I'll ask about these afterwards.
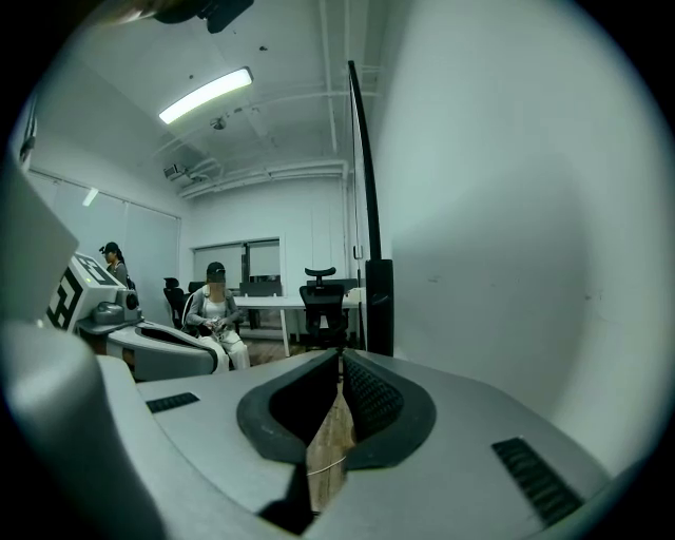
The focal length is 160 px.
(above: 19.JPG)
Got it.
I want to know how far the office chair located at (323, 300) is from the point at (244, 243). roughly 211 cm
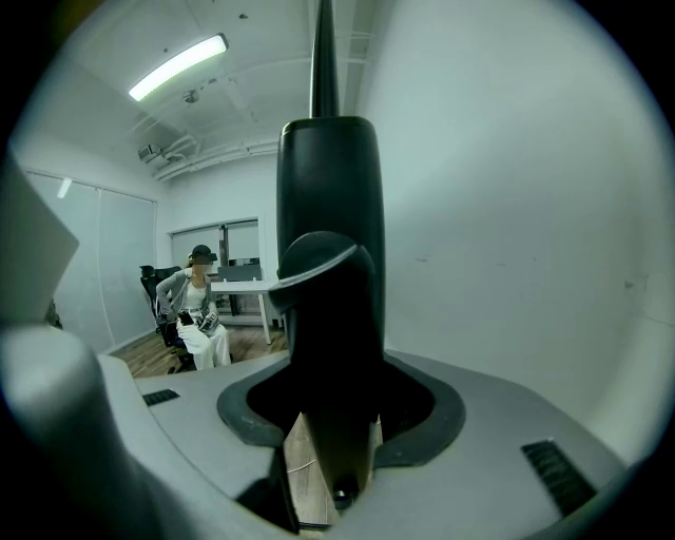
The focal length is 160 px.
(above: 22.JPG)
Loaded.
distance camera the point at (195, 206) roughly 228 cm
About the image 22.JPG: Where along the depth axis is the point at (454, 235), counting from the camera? roughly 49 cm
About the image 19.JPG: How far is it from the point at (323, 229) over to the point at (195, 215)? roughly 300 cm
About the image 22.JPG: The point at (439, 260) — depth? roughly 59 cm
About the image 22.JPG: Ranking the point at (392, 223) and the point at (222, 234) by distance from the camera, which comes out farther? the point at (222, 234)
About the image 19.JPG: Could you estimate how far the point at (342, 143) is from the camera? roughly 244 cm
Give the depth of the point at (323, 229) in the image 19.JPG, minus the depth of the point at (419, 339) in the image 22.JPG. 189 cm
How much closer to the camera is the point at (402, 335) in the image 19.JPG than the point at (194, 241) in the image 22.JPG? 114 cm
